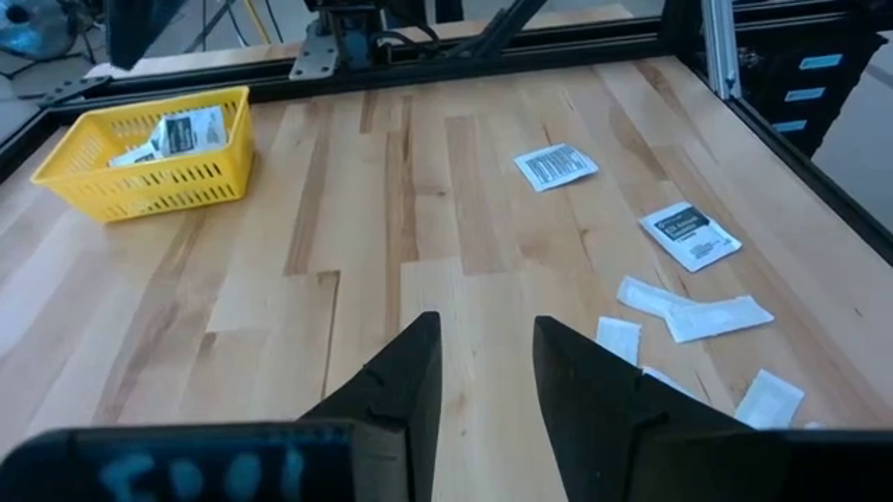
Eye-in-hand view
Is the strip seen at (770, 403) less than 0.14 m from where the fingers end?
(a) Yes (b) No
b
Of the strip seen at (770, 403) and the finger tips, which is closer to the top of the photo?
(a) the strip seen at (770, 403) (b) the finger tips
b
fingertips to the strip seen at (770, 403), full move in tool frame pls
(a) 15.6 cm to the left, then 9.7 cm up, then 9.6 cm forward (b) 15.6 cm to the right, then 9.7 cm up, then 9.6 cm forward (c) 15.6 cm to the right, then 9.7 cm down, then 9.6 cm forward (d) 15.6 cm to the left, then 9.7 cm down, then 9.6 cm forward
c
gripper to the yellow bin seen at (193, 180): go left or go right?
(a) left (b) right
a
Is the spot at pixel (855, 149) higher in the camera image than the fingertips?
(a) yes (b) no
a
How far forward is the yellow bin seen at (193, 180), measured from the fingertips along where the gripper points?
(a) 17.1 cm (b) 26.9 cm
b
